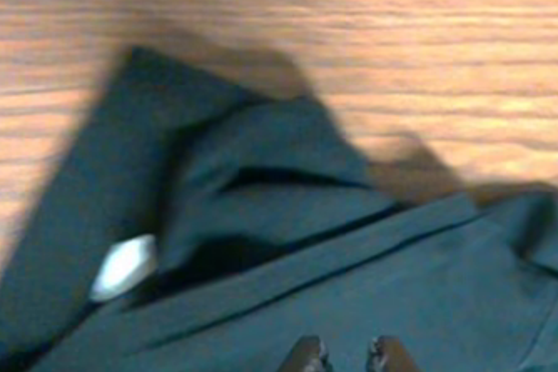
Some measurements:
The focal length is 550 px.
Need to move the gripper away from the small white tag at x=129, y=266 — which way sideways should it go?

right

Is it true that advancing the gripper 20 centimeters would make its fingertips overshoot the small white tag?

yes

